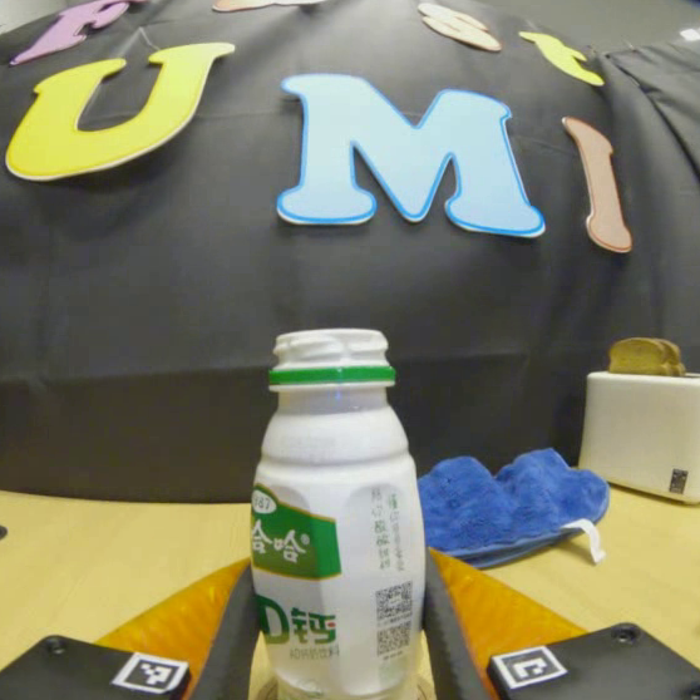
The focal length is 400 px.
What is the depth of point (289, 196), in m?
0.437
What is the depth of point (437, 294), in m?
0.483
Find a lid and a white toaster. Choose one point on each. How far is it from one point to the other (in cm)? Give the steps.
Lid: at (326, 355), depth ≈ 11.3 cm
White toaster: at (661, 418), depth ≈ 38.6 cm
Difference in the image plane ≈ 43.5 cm
Depth difference = 38.6 - 11.3 = 27.3 cm
Straight-line distance = √(difference in the image plane² + depth difference²) = √(43.5² + 27.3²) = 51.4 cm
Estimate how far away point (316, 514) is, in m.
0.103
